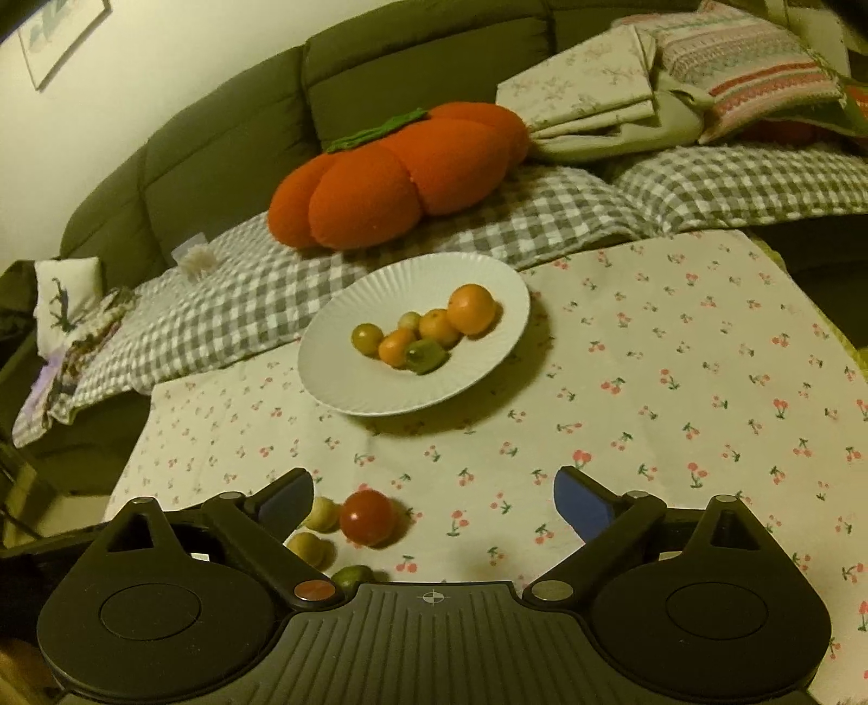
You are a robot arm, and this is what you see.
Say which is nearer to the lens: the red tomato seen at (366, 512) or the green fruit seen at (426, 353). red tomato
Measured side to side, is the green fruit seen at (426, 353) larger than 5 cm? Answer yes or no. No
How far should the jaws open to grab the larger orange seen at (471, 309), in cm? 3.9
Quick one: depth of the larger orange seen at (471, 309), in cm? 31.5
